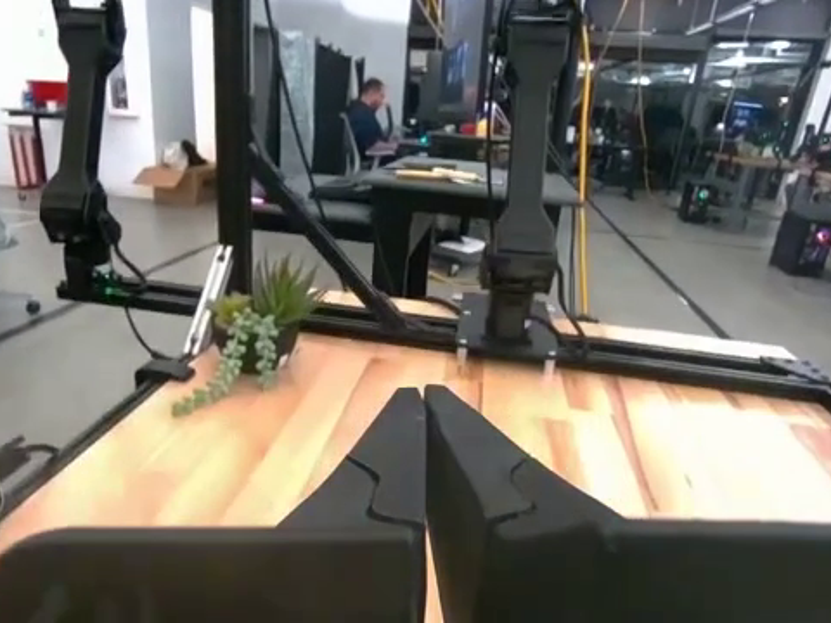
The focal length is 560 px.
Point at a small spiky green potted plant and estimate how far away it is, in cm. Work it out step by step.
Position in the image: (258, 319)
Edges: (215, 327), (281, 362)
Span in pixels = √((281 − 215)² + (362 − 327)²) = 75 px
Actual span ≈ 8.1 cm
Distance from the camera = focal length × actual span ÷ span in pixels = 560 × 8.1 ÷ 75 = 60.5 cm
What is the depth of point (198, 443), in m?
0.502
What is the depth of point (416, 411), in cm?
9.1
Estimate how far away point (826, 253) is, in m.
4.561
